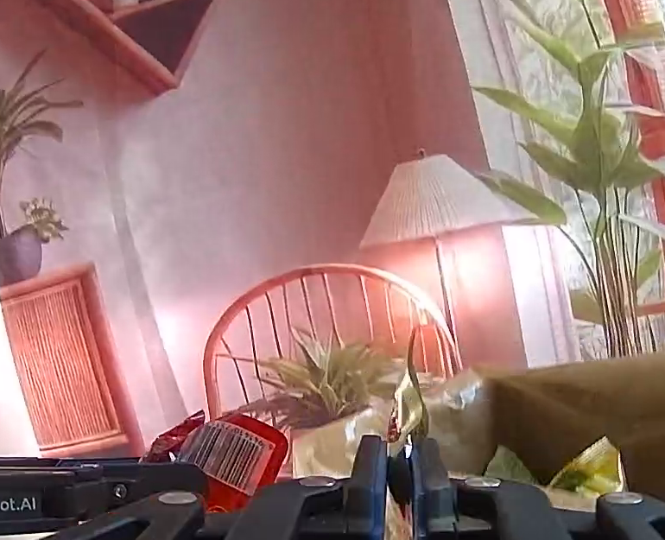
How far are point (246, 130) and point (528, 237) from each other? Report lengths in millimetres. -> 473 millimetres
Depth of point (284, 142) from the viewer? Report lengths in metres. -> 0.981 metres
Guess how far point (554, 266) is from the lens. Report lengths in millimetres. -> 987 millimetres
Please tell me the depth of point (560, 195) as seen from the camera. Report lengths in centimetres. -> 98.3 centimetres
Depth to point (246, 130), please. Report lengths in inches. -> 38.6 inches
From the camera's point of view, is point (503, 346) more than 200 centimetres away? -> no
